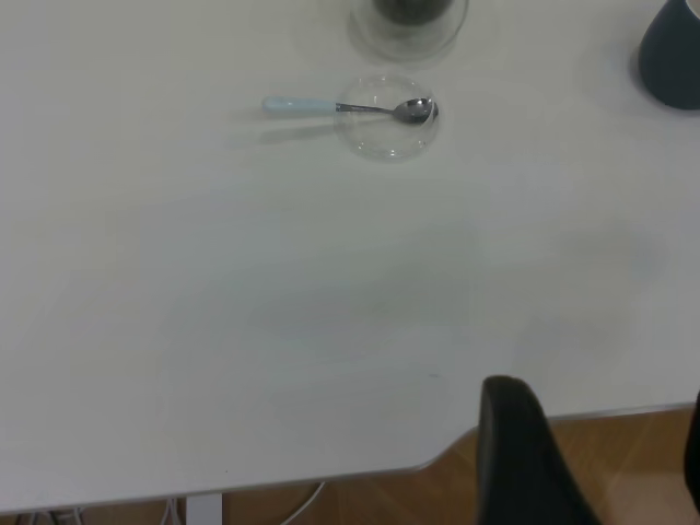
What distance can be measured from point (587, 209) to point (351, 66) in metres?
0.239

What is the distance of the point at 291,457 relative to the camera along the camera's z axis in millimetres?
453

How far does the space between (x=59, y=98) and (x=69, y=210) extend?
0.111 m

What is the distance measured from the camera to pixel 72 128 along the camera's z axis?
22.04 inches

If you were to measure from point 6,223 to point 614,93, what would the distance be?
514mm

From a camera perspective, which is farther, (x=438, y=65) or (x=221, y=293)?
(x=438, y=65)

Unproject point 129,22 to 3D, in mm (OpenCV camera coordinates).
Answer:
(-205, -224, 611)

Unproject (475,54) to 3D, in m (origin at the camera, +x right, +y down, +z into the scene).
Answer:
(0.106, -0.195, 0.607)

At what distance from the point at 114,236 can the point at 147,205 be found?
1.40 inches

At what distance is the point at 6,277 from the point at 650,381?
0.475 metres

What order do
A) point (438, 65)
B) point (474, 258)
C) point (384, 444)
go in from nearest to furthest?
point (384, 444) → point (474, 258) → point (438, 65)

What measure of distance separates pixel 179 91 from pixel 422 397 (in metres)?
0.333

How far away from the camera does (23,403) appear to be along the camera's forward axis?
0.463 m

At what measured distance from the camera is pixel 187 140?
0.559 meters

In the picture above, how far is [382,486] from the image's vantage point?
1.187 m

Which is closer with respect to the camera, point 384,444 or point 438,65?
point 384,444

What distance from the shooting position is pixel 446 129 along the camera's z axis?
1.875 feet

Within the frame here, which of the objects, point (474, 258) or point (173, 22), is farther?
point (173, 22)

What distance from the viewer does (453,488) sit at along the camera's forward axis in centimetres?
118.8

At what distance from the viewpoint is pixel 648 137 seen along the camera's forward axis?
573mm

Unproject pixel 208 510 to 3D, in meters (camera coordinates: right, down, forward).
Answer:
(-0.256, 0.414, 1.163)

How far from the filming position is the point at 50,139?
555mm

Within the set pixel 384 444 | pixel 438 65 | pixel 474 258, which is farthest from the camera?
pixel 438 65
